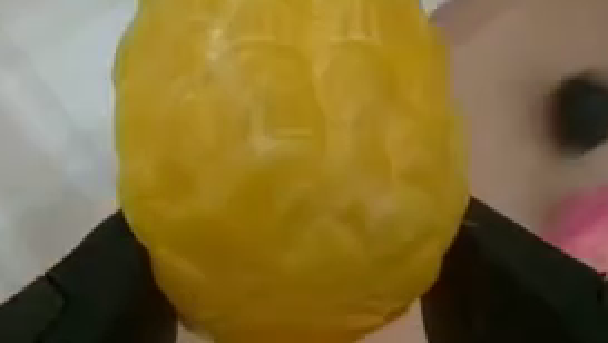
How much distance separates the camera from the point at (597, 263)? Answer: 23 centimeters
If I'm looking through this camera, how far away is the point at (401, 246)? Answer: 7 centimeters
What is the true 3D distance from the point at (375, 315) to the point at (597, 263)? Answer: 18 centimeters
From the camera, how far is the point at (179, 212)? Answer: 7 centimeters
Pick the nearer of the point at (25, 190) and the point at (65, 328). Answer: the point at (65, 328)
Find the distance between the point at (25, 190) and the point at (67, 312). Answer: 13 centimeters
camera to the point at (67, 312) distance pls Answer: 7 centimeters
